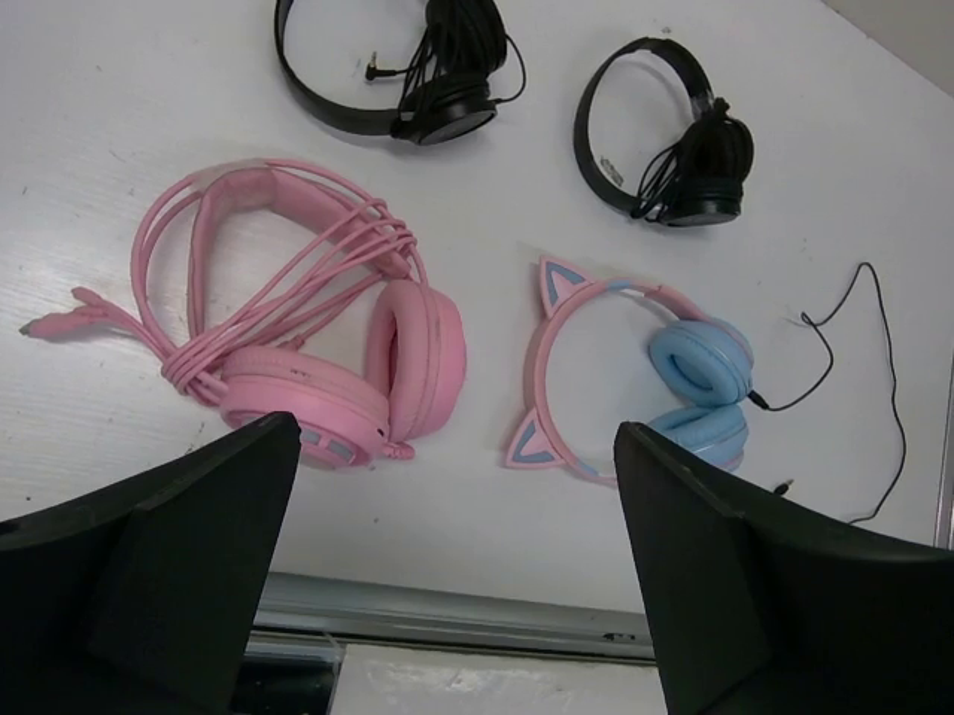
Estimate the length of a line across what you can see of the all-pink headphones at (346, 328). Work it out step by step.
Physical size ~ 20.6 cm
Endpoints: (136, 234), (462, 380)
Size in pixels = sqrt((462 - 136)**2 + (380 - 234)**2) = 357 px
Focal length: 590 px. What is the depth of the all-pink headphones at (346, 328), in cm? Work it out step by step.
Distance from the camera = focal length * physical size / size in pixels = 590 * 20.6 / 357 = 34.0 cm
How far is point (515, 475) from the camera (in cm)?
48.1
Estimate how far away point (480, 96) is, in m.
0.419
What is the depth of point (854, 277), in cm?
66.4
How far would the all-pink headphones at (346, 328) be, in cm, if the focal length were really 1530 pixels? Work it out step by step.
Distance from the camera = focal length * physical size / size in pixels = 1530 * 20.6 / 357 = 88.3 cm
